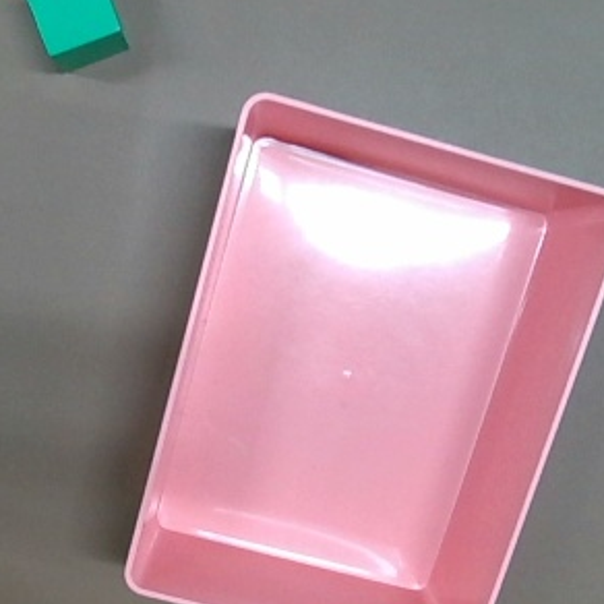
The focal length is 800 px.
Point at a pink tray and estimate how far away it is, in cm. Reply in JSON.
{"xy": [400, 294], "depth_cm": 57.9}
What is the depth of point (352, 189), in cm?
56.2
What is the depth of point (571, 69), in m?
0.55
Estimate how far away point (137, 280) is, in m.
0.58
